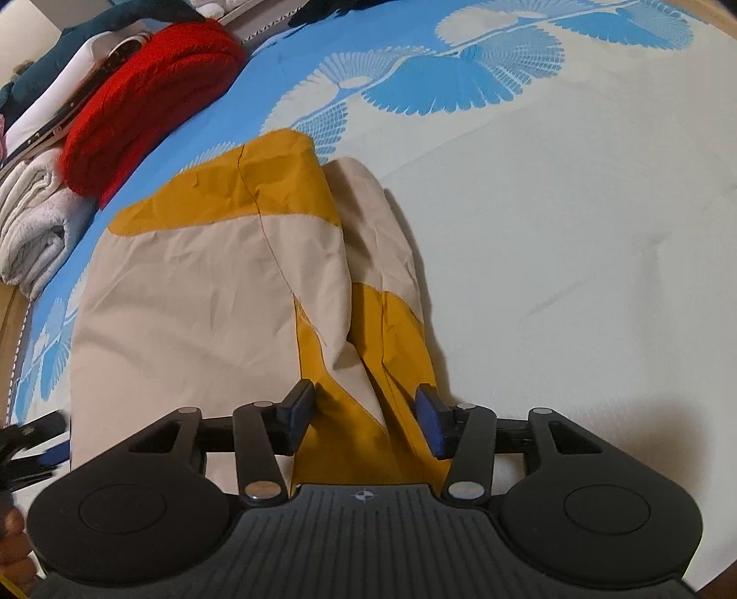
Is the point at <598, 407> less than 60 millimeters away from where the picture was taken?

No

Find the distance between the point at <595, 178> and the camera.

About 188 millimeters

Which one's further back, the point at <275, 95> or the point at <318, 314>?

The point at <275, 95>

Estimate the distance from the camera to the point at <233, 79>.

About 642 millimeters

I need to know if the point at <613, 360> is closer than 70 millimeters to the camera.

No

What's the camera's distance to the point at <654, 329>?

About 137 millimeters

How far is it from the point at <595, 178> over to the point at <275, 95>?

About 502 millimeters

